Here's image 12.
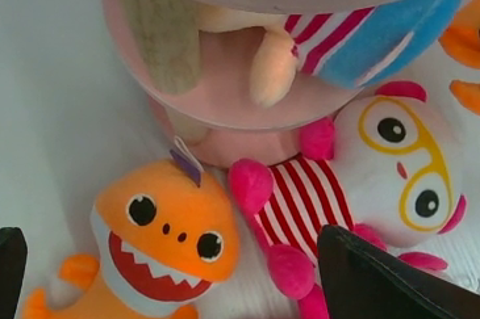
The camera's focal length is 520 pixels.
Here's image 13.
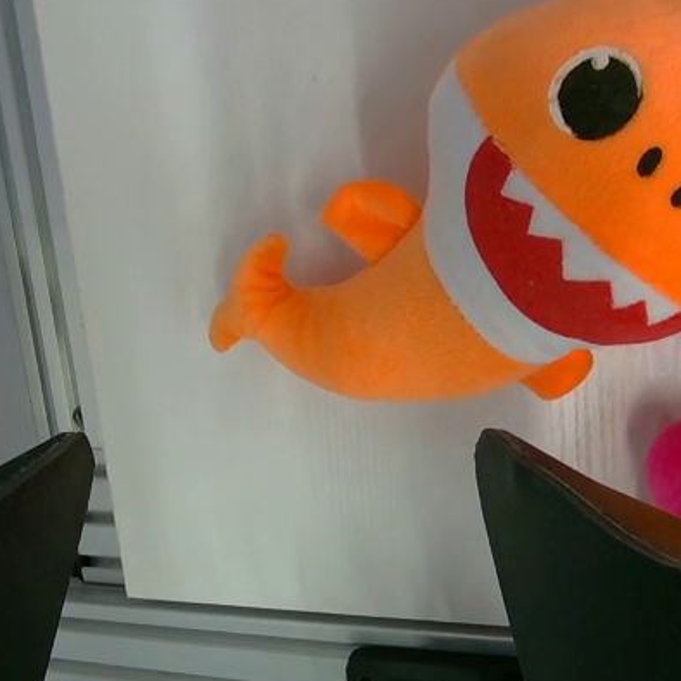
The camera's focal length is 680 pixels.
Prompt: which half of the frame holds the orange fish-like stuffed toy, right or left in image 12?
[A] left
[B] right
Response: A

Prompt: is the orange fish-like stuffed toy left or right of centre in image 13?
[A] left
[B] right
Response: B

